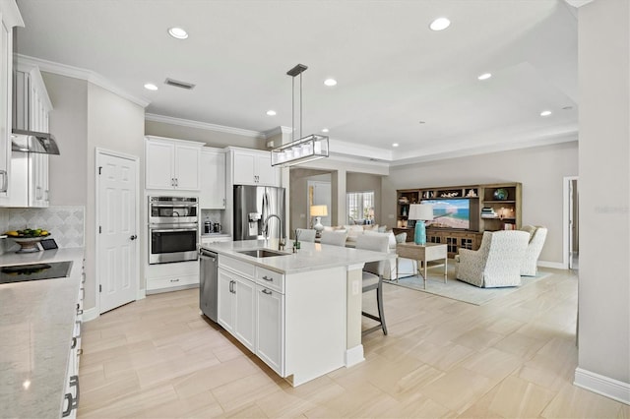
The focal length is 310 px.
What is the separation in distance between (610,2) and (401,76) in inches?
71.4

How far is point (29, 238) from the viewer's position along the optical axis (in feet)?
9.53

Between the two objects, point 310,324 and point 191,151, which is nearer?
point 310,324

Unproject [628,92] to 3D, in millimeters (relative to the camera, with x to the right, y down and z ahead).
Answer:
(2043, -760, 2043)

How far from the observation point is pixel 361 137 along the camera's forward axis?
7383 millimetres

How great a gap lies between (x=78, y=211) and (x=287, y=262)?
2.70 m

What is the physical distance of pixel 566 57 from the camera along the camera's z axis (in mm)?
3094

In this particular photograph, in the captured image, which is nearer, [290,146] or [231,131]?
[290,146]

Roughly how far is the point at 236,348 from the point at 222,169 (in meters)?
3.38

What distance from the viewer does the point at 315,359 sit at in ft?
7.84

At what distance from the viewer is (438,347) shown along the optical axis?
9.51ft

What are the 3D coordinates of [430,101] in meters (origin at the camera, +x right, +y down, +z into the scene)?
(1.81, -1.68, 4.89)

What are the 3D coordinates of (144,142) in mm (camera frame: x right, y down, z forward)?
(-2473, -976, 4539)

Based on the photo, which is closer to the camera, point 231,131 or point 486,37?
point 486,37

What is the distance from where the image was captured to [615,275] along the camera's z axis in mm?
2100

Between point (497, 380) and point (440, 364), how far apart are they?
16.1 inches

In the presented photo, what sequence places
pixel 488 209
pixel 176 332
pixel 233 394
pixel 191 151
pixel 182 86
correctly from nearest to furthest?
pixel 233 394
pixel 176 332
pixel 182 86
pixel 191 151
pixel 488 209

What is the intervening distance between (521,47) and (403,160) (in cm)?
623

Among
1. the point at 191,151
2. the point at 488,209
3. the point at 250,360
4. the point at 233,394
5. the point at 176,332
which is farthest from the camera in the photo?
the point at 488,209

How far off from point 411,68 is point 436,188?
5.64m

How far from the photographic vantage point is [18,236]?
287cm

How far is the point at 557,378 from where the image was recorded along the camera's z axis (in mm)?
2367

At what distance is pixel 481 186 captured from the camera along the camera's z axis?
24.4ft
